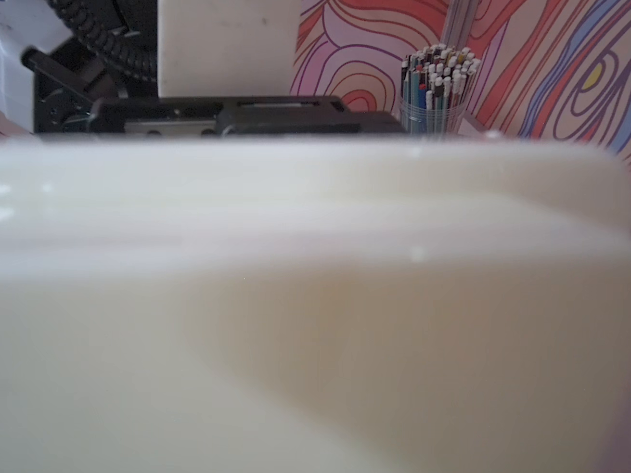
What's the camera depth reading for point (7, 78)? 17.1 cm, roughly.
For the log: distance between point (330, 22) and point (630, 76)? Approximately 42.9 cm.
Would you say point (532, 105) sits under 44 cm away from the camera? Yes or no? no
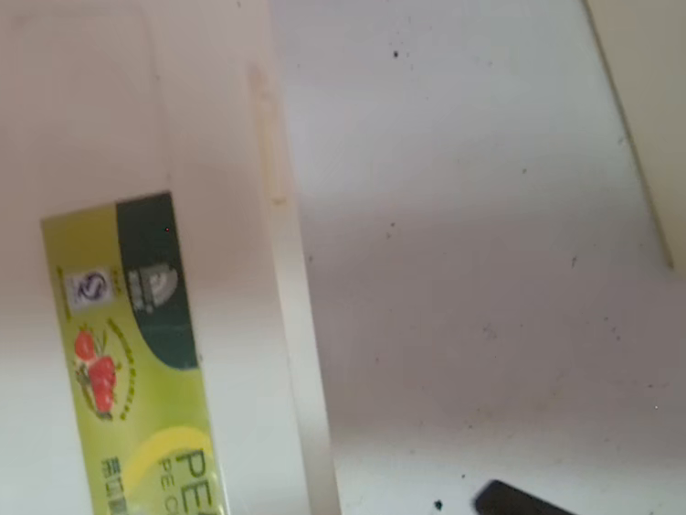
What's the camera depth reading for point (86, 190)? 12.6 cm, roughly.
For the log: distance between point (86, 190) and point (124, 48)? Approximately 3.2 cm.
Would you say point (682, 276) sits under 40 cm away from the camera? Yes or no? yes
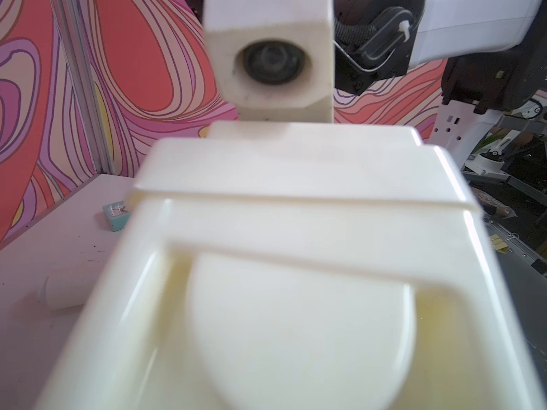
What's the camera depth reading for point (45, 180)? 52.8 cm, roughly.
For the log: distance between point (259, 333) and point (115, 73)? Approximately 75.5 cm.
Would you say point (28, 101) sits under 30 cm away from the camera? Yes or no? no
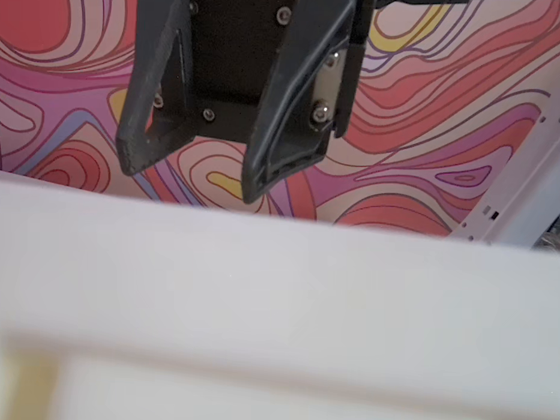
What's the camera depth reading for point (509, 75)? 69.7 cm, roughly.
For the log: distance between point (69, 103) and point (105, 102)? Approximately 6.1 cm.
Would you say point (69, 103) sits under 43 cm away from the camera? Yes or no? no
